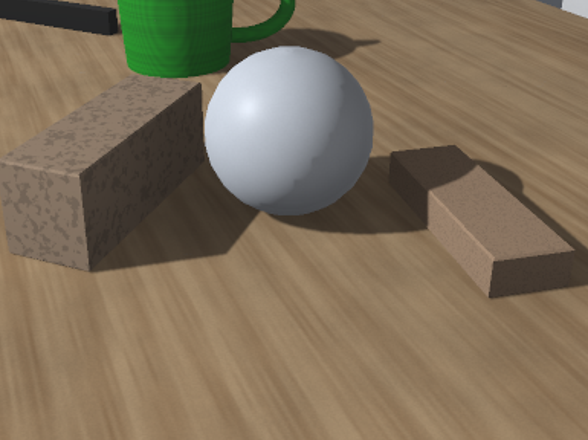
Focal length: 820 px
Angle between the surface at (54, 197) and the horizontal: 90°
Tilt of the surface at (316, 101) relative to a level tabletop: 50°
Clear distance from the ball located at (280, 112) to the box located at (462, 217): 1.7 centimetres
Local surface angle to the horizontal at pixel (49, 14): 90°
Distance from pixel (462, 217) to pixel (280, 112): 7.6 centimetres
